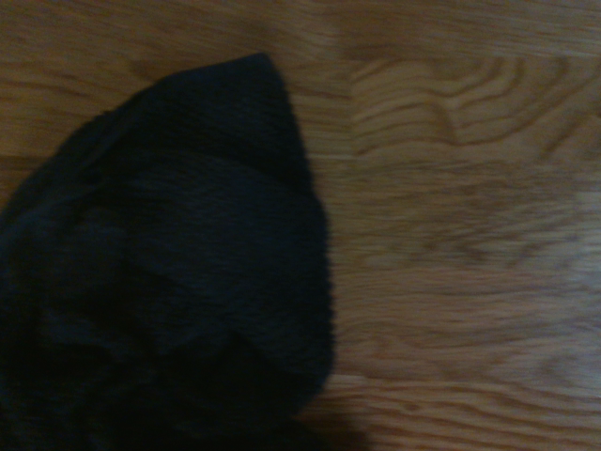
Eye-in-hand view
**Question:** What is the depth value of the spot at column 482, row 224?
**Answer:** The spot at column 482, row 224 sits about 267 mm away.

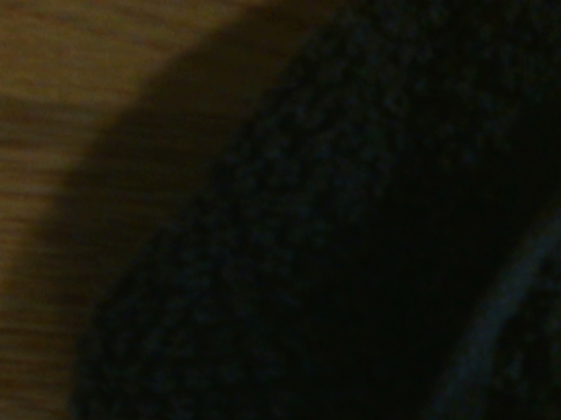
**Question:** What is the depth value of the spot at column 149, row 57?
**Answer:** The spot at column 149, row 57 sits about 168 mm away.

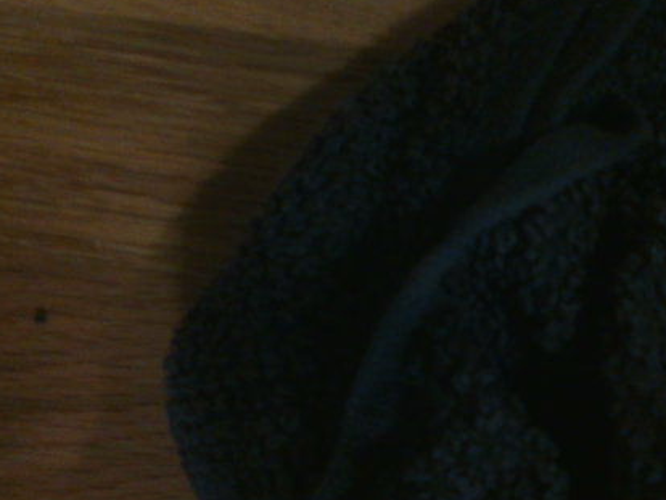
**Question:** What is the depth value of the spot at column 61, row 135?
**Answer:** The spot at column 61, row 135 sits about 189 mm away.

